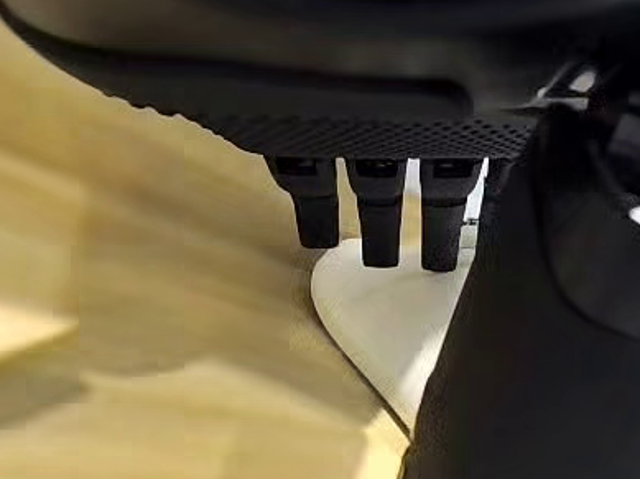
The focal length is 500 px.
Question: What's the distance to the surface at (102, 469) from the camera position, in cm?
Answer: I'd say 11.9 centimeters.

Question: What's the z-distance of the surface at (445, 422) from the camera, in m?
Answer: The surface at (445, 422) sits about 0.079 meters away.

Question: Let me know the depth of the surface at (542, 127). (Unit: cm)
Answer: It's about 5.9 centimeters away.

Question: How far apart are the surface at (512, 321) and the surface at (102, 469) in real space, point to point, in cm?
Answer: Estimated: 9.9 centimeters.

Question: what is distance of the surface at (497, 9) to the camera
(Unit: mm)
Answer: The depth is 45 millimeters.

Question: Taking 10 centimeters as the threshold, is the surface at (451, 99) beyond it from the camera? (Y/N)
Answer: N

